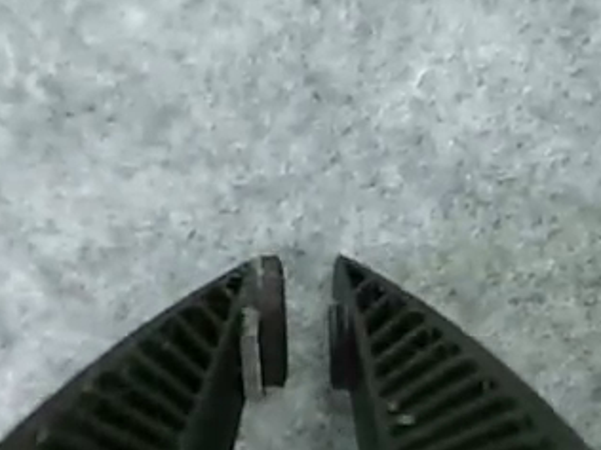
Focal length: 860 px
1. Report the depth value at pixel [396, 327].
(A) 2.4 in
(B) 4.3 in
(B) 4.3 in
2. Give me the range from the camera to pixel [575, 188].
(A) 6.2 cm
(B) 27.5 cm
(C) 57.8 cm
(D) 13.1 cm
(D) 13.1 cm
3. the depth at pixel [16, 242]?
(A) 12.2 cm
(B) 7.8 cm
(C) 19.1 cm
(A) 12.2 cm
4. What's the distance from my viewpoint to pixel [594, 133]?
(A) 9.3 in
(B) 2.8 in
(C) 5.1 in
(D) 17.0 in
(C) 5.1 in
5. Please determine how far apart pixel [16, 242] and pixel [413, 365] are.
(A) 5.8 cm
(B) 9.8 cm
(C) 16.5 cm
(A) 5.8 cm
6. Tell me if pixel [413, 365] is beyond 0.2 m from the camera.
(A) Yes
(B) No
(B) No
